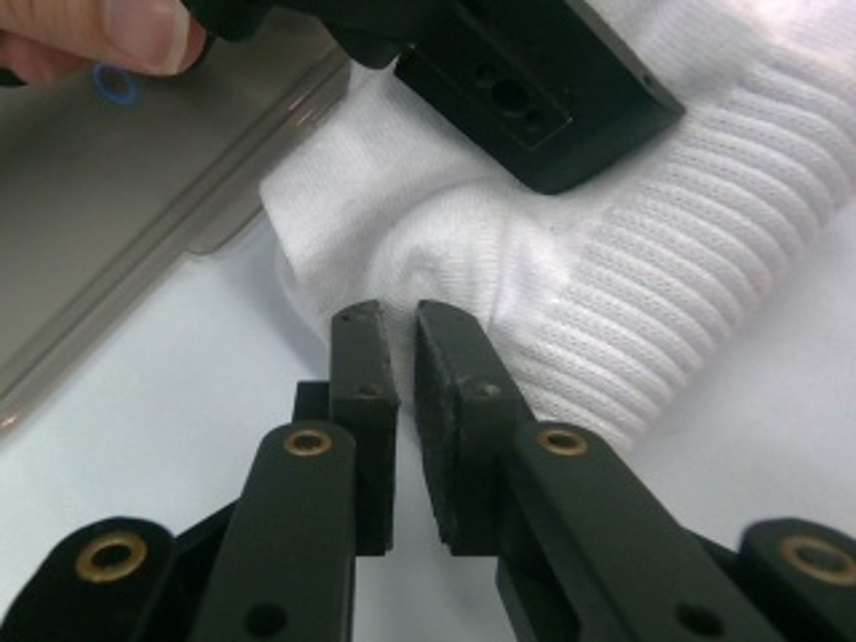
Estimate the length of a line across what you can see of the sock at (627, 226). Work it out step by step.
True span ≈ 8.2 cm
Opposite edges: (274, 226), (825, 226)
Span in pixels = 825 - 274 = 551 px
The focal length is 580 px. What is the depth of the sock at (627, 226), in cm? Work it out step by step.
Distance from the camera = focal length × true span / span in pixels = 580 × 8.2 / 551 = 8.6 cm
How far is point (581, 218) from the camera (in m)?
0.088
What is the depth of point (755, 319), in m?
0.105
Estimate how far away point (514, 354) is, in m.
0.089
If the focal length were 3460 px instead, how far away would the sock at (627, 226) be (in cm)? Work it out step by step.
Distance from the camera = focal length × true span / span in pixels = 3460 × 8.2 / 551 = 51.5 cm
